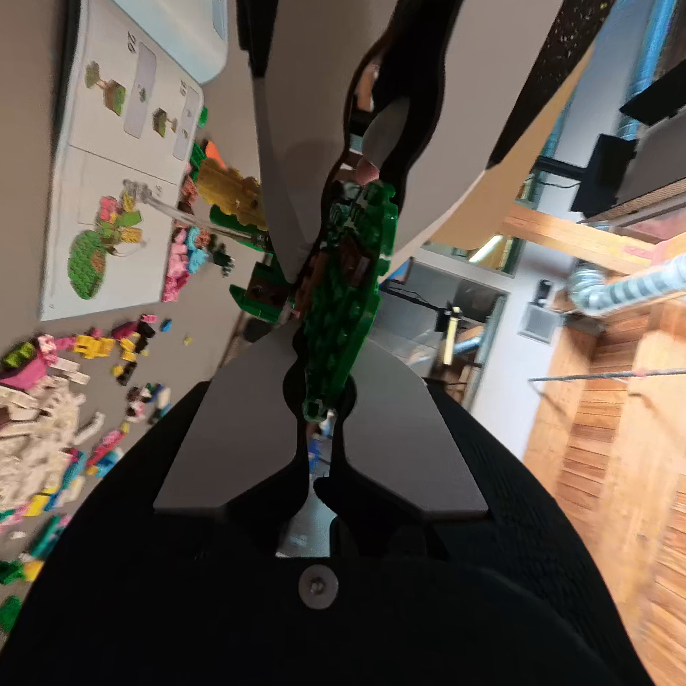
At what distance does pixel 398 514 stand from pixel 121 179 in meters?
0.292

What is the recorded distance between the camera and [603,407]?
3588 millimetres

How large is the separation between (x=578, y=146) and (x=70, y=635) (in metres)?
5.554

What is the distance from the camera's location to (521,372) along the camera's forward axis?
159.21 inches

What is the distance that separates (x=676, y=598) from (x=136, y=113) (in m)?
3.625

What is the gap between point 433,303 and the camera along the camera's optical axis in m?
4.167

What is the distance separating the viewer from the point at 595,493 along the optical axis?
3.262 meters

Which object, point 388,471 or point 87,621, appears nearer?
point 87,621

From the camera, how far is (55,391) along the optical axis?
239 mm

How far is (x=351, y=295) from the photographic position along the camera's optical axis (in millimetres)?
93

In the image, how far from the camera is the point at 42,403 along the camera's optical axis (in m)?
0.233

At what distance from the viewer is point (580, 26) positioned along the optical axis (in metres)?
0.093

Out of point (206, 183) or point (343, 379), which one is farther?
point (206, 183)

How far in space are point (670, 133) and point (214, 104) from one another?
2.811 feet

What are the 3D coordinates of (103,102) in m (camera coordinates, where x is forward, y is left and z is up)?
(0.208, 0.151, 0.150)

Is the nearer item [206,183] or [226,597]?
[226,597]

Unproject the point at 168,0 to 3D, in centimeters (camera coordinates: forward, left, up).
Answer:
(21.6, 11.2, 21.8)
